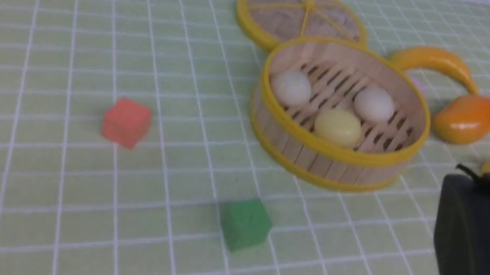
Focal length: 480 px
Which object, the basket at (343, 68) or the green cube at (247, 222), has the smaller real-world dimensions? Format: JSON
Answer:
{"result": "green cube"}
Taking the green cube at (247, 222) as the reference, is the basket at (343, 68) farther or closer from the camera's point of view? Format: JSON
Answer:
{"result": "farther"}
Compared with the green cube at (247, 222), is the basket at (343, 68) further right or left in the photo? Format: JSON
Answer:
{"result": "right"}
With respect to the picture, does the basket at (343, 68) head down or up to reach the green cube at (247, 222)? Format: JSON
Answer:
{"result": "down"}
